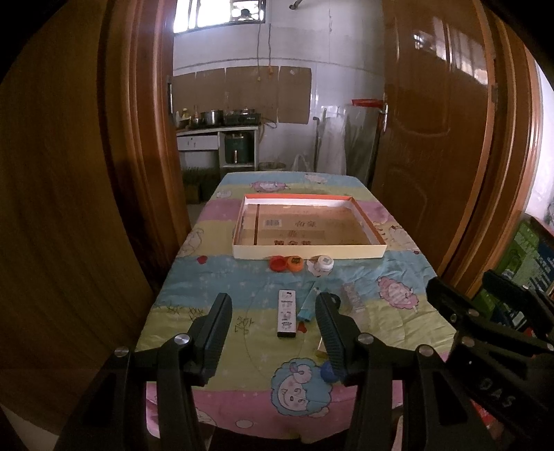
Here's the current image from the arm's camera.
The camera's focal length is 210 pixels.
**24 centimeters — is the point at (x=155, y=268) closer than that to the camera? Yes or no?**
No

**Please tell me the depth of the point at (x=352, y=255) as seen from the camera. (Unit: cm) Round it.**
The point at (x=352, y=255) sits about 39 centimeters away.

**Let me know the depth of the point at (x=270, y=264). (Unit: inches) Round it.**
Estimated at 15 inches.

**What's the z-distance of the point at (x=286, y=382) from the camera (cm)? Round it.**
It's 21 centimeters away.

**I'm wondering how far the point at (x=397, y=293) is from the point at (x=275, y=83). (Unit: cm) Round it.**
Somewhere around 226 centimeters.

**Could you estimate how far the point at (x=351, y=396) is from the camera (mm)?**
Roughly 192 millimeters.

